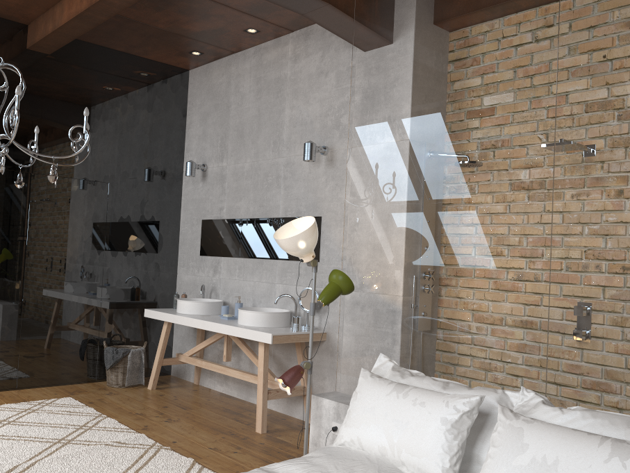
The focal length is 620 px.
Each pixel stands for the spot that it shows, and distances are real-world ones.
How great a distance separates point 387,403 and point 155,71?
4.91 meters

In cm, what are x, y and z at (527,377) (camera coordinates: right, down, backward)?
(103, 69, -299)

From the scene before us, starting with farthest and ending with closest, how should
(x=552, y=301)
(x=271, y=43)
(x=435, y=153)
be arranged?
(x=271, y=43) > (x=435, y=153) > (x=552, y=301)

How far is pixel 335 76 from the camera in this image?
5.07 metres

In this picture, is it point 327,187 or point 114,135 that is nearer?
point 327,187

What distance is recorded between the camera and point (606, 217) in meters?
2.77

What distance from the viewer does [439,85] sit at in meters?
3.50

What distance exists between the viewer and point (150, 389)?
593 cm

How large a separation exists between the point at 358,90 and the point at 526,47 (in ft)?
3.85

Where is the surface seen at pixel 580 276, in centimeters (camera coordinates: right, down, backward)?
(122, 18, -283)

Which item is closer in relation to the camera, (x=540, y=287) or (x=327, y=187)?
(x=540, y=287)

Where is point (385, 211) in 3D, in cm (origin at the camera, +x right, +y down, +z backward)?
(43, -15, -374)

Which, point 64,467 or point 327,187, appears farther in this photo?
point 327,187

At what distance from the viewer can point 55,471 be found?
11.9 ft

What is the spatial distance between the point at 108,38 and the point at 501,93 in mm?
4205

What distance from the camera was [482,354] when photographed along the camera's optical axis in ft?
10.4

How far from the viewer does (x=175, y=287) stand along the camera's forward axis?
674cm

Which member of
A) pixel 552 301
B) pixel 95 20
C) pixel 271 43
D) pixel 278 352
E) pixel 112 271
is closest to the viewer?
pixel 552 301

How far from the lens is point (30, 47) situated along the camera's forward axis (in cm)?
565

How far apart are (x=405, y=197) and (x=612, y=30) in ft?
4.47

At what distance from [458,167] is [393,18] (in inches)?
43.2

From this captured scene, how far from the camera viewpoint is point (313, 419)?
3.79 meters

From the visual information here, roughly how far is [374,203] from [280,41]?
2531 mm
